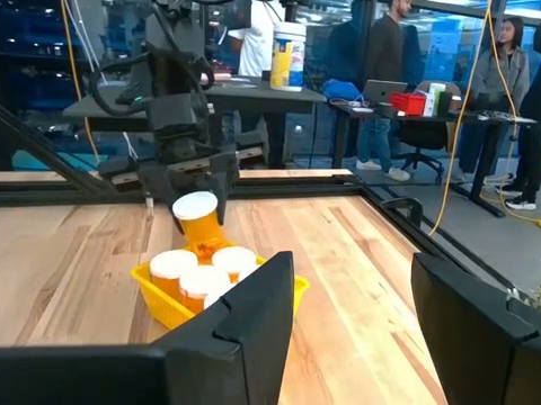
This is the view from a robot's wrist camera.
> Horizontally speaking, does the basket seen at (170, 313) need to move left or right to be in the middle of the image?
right
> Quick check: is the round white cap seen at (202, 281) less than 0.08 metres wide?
yes
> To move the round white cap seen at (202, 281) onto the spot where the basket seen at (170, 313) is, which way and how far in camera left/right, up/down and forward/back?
0.032 metres to the left; 0.032 metres down; 0.006 metres forward
